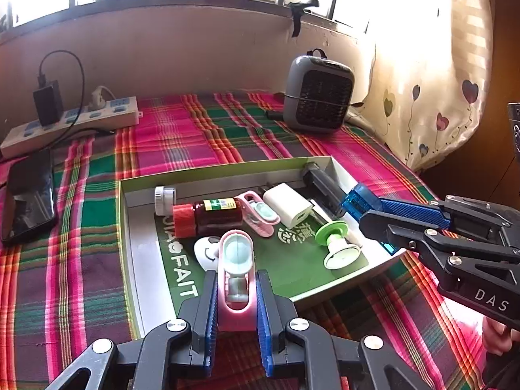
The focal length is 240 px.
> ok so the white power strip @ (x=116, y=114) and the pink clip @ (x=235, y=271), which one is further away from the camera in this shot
The white power strip.
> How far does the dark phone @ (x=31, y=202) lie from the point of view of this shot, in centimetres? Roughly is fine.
That's 20 centimetres.
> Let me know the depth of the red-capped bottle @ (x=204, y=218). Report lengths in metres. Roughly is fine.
0.19 metres from the camera.
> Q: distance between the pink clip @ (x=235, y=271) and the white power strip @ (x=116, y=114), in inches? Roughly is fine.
About 13 inches apart.
